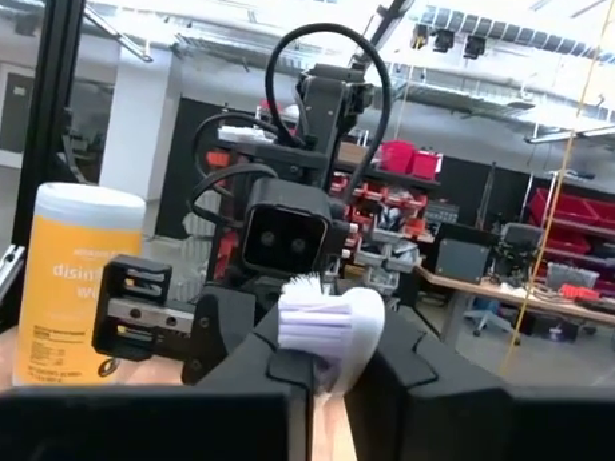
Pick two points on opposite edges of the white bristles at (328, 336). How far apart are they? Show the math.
Actual span ≈ 1.8 cm
Edge pixels: (279, 323), (374, 348)
Span in the image = √((374 − 279)² + (348 − 323)²) = 98 px
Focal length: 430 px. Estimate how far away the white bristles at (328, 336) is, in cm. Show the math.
Depth = focal length × actual span / span in the image = 430 × 1.8 / 98 = 7.9 cm
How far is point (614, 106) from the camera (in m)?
4.358
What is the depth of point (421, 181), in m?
2.119
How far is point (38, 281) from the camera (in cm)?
41.6
